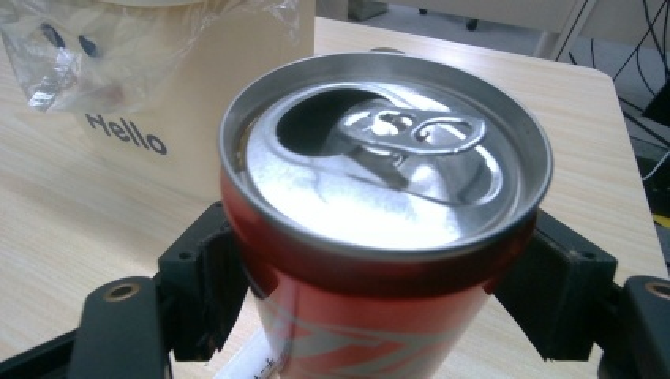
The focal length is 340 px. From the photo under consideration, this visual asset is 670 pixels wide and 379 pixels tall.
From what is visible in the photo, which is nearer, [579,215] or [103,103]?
[103,103]

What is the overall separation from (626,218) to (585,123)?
11.9 centimetres

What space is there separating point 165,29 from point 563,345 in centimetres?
17.7

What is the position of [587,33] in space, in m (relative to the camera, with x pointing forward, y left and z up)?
(1.284, -0.952, 0.587)

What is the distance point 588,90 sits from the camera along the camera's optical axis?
0.366 m

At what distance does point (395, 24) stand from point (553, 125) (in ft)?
6.824

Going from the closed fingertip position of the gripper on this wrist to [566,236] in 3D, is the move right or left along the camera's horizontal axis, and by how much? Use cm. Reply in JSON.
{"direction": "right", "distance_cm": 4.0}

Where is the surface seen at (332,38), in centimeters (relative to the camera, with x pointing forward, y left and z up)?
(44.4, 0.2, 19.6)

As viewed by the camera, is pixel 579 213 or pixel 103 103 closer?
pixel 103 103

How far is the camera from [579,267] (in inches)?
2.52

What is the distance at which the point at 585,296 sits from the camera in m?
0.066

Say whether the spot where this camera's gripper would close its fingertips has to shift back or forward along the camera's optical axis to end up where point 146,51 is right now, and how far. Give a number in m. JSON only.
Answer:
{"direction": "forward", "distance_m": 0.043}

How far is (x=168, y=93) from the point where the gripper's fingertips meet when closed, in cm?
12.6

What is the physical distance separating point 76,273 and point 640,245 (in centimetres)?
35.5

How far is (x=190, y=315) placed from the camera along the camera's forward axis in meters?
0.068

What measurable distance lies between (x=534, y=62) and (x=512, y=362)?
1.222 ft

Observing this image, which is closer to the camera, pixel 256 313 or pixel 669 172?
pixel 256 313

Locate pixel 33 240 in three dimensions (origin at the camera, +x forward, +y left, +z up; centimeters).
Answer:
(21.5, 19.0, -3.3)

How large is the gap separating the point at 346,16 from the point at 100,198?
87.52 inches

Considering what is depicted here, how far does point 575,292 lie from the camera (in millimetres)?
66

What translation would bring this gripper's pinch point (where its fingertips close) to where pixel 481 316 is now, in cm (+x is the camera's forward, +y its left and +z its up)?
(7.7, -7.2, -6.4)

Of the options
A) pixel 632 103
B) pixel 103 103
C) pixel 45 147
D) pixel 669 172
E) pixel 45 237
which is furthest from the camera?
pixel 632 103

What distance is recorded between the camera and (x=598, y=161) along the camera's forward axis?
0.284 metres

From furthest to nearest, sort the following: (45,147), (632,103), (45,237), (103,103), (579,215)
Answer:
(632,103) → (45,147) → (579,215) → (45,237) → (103,103)

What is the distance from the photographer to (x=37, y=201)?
23.8 centimetres

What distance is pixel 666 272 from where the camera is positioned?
0.211 m

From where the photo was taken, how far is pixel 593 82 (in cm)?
38.0
